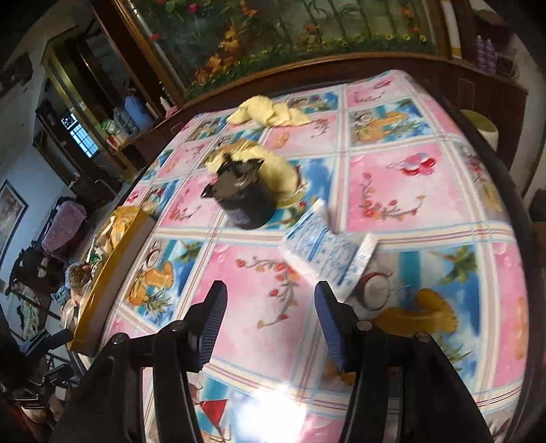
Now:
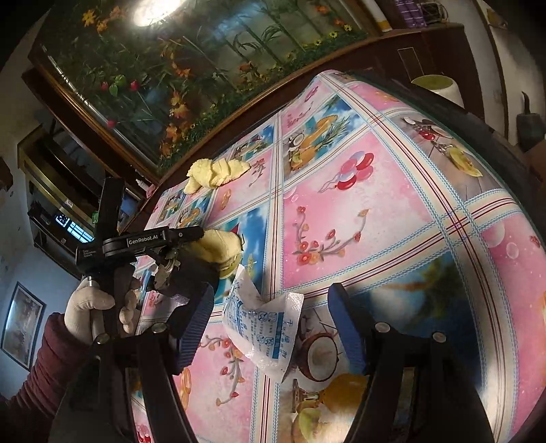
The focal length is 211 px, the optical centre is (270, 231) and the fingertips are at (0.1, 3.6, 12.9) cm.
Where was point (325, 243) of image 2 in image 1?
[387, 207]
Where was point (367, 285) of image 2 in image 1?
[417, 246]
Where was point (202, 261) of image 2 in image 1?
[267, 186]
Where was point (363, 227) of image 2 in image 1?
[419, 207]
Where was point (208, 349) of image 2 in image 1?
[255, 271]
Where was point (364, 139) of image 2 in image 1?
[429, 146]
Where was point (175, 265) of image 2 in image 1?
[252, 180]
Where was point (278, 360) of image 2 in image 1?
[340, 287]
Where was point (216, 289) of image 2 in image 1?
[270, 217]
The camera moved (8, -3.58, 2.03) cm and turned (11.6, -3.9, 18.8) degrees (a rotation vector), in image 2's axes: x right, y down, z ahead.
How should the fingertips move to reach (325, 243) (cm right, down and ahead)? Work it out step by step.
Same point in image 1: (387, 207)
Lens distortion: too large to triangulate
Depth ~ 16.8 cm
Right of the camera = (x - centre x) * depth / focal length = (325 - 270) * 16.8 / 211 = 4.4 cm
Down from the camera = (y - centre y) * depth / focal length = (243 - 231) * 16.8 / 211 = 1.0 cm
Offset = (right, down, depth) - fingertips = (4.4, 1.0, 16.8) - (0.1, 3.6, 12.9) = (4.3, -2.6, 3.9) cm
Between the fingers? no
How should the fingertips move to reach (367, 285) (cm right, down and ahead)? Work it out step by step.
Same point in image 1: (417, 246)
Lens distortion: too large to triangulate
Depth ~ 12.2 cm
Right of the camera ~ 6.2 cm
Down from the camera ~ 3.4 cm
Offset = (right, down, depth) - fingertips = (6.2, 3.4, 12.2) - (0.1, 3.6, 12.9) = (6.1, -0.2, -0.7) cm
Between the fingers? no
